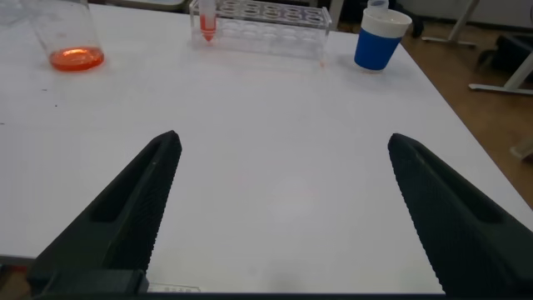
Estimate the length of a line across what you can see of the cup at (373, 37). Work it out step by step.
Real size ≈ 6.7 cm
Opposite edges: (359, 35), (398, 43)
Size in the image = sqrt((398 - 359)^2 + (43 - 35)^2) = 40 px
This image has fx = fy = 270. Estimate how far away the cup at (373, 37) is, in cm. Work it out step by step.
Depth = focal length * real size / size in the image = 270 * 6.7 / 40 = 45.2 cm
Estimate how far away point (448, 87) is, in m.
2.06
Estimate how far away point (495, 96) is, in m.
2.04
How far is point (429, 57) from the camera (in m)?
2.43
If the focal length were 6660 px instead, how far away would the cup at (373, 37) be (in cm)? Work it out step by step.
Depth = focal length * real size / size in the image = 6660 * 6.7 / 40 = 1115.5 cm
